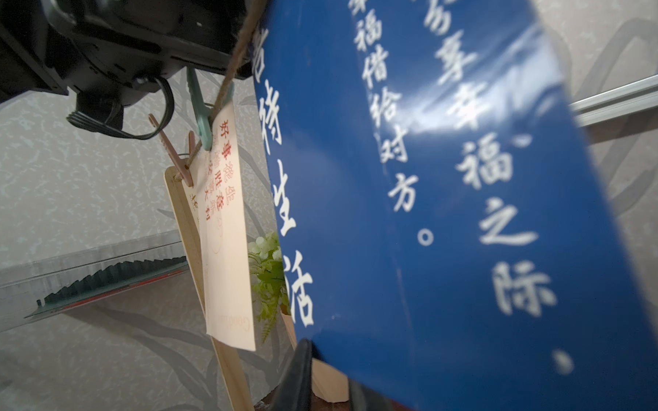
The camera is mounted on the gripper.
i need the depth for pixel column 175, row 230
No need to be exact.
Answer: 538mm
How far does pixel column 319, row 200 lie from the point of view of this shot? No need to be exact.
Answer: 98mm
Compute the depth of pixel column 61, row 119 in camera coordinates. No need to be exact.
Answer: 448mm
In this image, which is closer: pixel column 59, row 131 or pixel column 344, row 102?
Answer: Pixel column 344, row 102
Range to pixel column 57, row 175? No need to be exact.
Answer: 435mm
How far is it from pixel column 319, row 200 over to pixel column 344, row 102? No need to be exact.
Answer: 35mm
I'd like to know the distance between pixel column 61, row 119 and pixel column 57, row 175. No need to be exact.
Answer: 98mm
At what distance from the camera does pixel column 65, row 339 appear? No need to be exact.
Answer: 412mm
